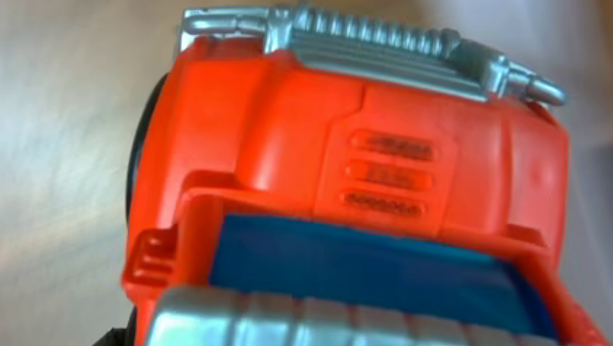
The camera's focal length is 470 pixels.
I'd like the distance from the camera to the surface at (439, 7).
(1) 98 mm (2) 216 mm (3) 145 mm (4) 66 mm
(2) 216 mm
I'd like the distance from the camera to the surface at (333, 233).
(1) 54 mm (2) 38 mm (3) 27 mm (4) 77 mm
(4) 77 mm
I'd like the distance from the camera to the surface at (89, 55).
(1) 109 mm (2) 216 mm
(2) 216 mm
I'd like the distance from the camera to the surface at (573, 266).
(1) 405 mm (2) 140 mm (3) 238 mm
(3) 238 mm
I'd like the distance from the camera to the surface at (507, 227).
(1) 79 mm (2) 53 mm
(1) 79 mm
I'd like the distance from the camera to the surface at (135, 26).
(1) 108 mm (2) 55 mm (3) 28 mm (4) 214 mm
(4) 214 mm
